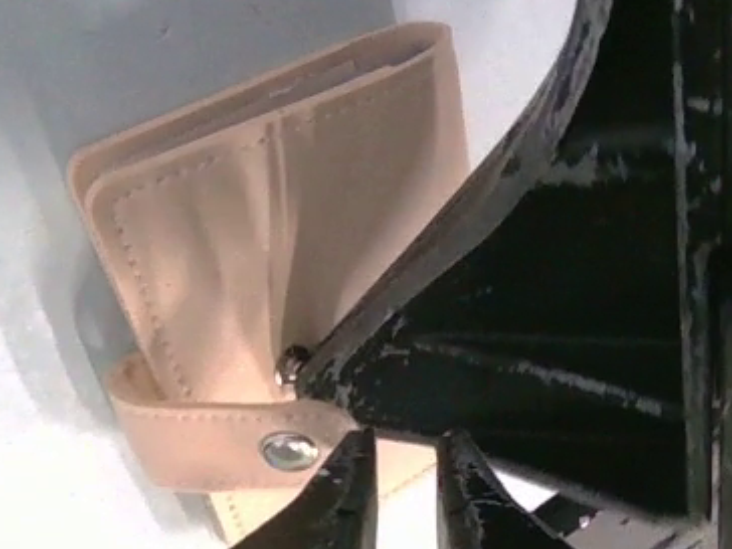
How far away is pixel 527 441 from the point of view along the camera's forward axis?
148 mm

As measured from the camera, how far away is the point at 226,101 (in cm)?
15.7

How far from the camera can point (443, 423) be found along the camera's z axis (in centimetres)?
15.4

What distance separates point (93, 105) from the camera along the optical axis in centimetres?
14.7

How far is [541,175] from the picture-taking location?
119 millimetres

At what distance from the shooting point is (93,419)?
0.554 feet

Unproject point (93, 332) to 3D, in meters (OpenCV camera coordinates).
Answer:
(-0.050, 0.011, 0.162)

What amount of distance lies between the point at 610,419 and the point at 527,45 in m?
0.10

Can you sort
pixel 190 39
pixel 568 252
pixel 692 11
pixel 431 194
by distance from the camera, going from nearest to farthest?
pixel 692 11 < pixel 568 252 < pixel 190 39 < pixel 431 194

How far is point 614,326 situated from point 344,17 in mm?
79

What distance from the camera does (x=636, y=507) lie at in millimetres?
140

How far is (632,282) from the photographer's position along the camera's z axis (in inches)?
4.95

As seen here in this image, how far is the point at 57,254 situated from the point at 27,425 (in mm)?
34

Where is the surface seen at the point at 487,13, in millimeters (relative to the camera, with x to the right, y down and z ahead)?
(26, -55, 187)

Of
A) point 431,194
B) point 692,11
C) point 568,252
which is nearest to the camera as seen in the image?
point 692,11

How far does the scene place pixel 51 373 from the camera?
0.16m

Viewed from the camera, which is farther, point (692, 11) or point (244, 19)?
point (244, 19)

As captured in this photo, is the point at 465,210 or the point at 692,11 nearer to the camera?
the point at 692,11

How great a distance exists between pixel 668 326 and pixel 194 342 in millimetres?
82

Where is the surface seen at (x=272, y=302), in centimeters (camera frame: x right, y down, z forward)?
(-1.7, 0.5, 16.3)

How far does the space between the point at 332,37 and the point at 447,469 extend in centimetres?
8.8

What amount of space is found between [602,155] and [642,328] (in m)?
0.03

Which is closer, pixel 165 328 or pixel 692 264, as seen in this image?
pixel 692 264
